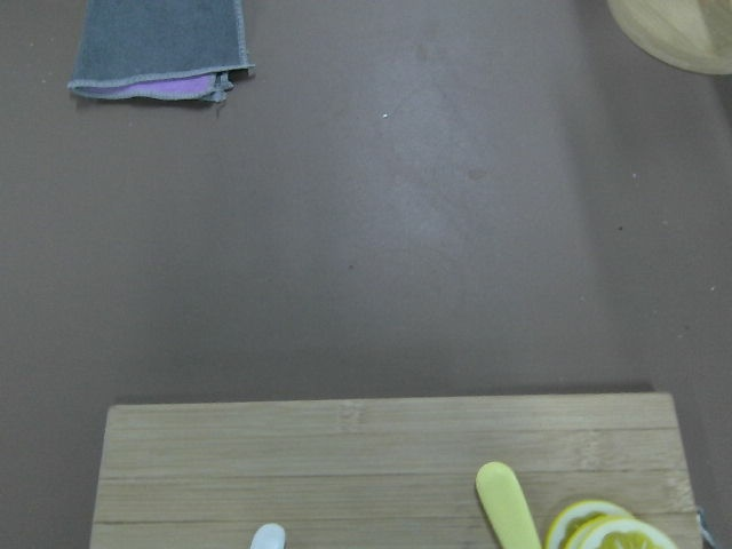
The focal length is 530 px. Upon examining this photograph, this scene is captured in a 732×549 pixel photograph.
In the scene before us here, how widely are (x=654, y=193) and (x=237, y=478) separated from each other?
1.077 ft

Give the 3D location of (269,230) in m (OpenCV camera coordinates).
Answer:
(-0.067, -0.029, 0.363)

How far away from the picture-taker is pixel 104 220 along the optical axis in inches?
14.52

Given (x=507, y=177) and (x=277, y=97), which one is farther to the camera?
(x=277, y=97)

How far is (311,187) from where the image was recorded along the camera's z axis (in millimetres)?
374

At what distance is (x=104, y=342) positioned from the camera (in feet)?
1.114

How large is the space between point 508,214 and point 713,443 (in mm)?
185

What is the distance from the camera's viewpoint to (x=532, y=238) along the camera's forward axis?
0.357 metres

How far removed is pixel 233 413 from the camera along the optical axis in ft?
1.006

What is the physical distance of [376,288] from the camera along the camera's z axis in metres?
0.348

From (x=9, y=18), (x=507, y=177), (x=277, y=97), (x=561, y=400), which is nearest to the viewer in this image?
(x=561, y=400)

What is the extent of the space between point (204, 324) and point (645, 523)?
0.280 meters

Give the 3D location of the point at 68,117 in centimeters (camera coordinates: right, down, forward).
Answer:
(-22.6, -11.7, 39.8)

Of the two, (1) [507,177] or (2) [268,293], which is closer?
(2) [268,293]

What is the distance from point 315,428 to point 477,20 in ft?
1.098

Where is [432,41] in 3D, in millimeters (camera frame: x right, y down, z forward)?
(51, -181, 414)

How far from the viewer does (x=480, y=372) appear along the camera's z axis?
32.8 cm

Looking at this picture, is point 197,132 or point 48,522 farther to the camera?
point 197,132

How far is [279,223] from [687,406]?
28.3cm

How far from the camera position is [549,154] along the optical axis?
0.378 metres

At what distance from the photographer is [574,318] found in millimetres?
338

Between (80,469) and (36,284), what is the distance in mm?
127

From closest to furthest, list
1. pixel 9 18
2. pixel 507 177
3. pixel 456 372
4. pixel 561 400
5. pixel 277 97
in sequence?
pixel 561 400 < pixel 456 372 < pixel 507 177 < pixel 277 97 < pixel 9 18
